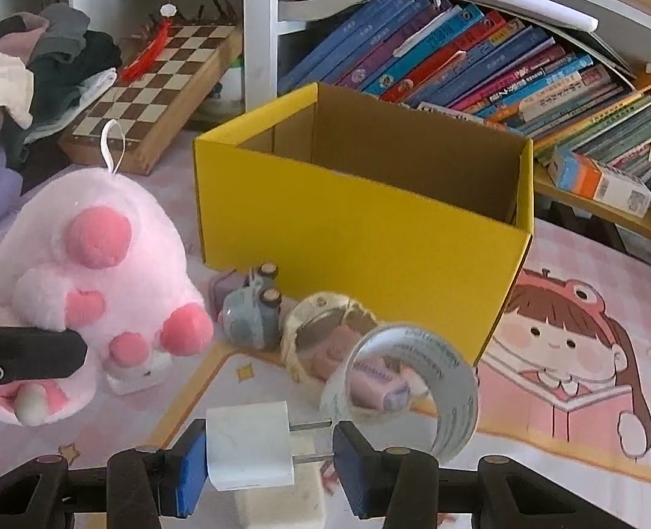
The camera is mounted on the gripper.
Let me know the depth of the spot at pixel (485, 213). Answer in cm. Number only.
46.3
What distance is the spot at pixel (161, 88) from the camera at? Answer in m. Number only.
0.529
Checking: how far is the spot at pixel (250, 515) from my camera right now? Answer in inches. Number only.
7.4
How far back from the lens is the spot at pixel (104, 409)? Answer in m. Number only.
0.254
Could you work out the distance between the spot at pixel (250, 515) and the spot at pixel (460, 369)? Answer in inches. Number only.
5.6
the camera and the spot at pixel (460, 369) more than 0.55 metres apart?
no
